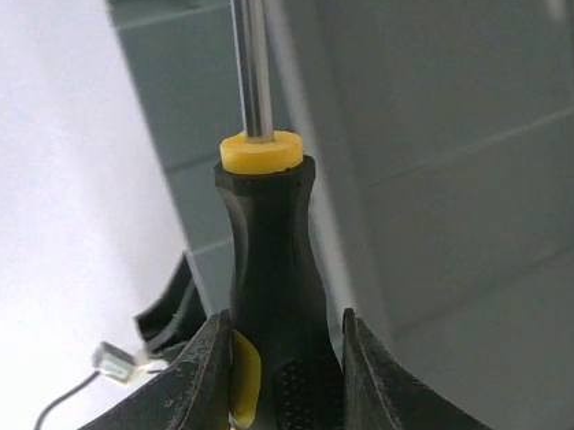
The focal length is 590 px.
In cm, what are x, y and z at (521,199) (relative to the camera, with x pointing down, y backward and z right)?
(-0.7, -28.5, 11.4)

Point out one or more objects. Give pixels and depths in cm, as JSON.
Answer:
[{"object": "black-and-yellow handle", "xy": [281, 323], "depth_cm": 12.5}]

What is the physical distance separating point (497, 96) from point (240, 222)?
0.191 m

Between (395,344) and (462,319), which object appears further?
(462,319)

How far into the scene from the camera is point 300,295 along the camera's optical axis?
12.5 centimetres

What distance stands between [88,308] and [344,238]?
78.9cm

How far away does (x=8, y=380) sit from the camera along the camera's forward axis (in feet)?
2.941

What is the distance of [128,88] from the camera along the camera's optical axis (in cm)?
90.9

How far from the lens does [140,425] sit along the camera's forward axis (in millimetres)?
78

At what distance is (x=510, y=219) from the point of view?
283 mm

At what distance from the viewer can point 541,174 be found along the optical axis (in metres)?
0.290

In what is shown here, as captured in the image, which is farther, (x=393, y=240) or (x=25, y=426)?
(x=25, y=426)

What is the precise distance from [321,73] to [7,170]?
759 millimetres

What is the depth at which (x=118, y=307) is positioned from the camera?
0.952 m

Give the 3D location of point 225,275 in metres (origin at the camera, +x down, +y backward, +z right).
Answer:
(0.053, -0.506, -0.052)

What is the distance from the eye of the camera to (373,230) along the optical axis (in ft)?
0.793

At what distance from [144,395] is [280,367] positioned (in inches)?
1.66

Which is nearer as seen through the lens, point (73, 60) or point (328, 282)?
point (328, 282)
